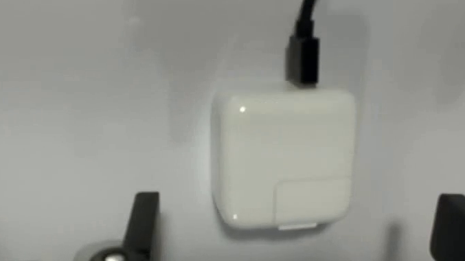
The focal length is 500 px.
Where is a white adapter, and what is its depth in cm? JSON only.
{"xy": [284, 130], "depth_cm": 16.2}
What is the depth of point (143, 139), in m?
0.186
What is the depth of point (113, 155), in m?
0.186
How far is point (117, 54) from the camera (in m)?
0.175
